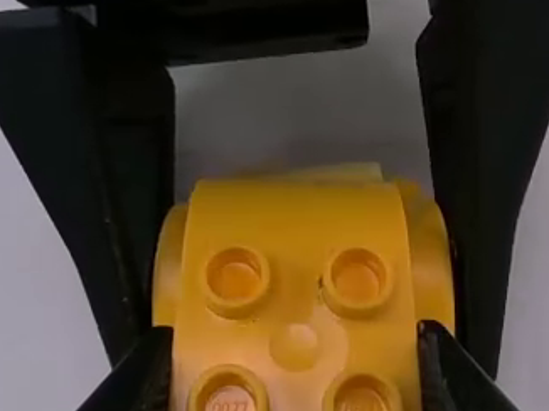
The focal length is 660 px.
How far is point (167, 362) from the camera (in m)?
0.083
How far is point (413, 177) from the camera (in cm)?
16.0
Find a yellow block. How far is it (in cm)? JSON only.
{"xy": [298, 280], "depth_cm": 9.0}
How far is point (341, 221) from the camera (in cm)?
9.5
